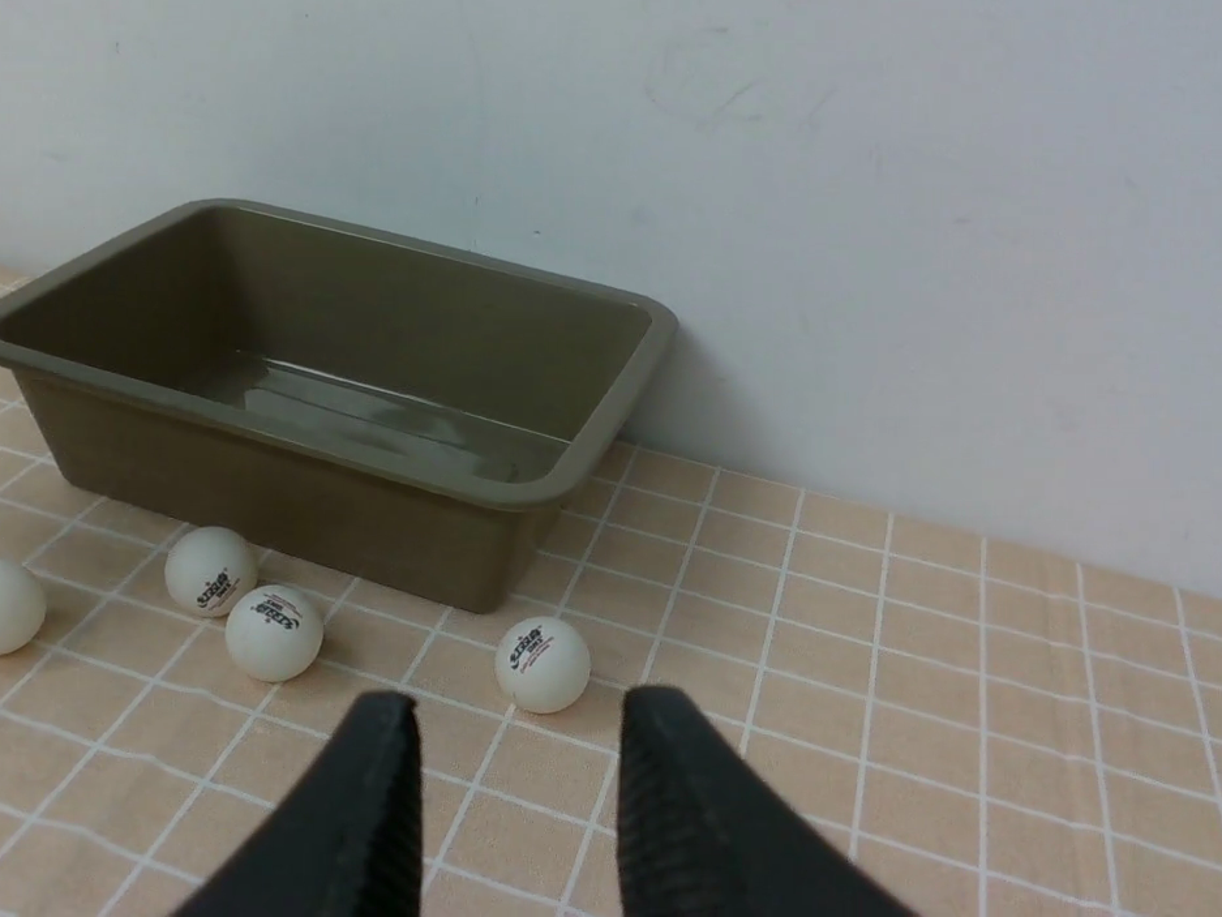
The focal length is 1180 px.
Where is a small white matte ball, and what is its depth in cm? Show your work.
Pixel: (544, 660)
Edge pixels: (543, 617), (543, 712)
Apparent span = 712 - 617 = 95 px
Actual span: about 3.9 cm
Depth = focal length * actual span / apparent span = 1180 * 3.9 / 95 = 48.4 cm
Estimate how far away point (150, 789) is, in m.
0.45
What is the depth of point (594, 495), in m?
0.65
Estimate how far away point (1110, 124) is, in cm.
53.0
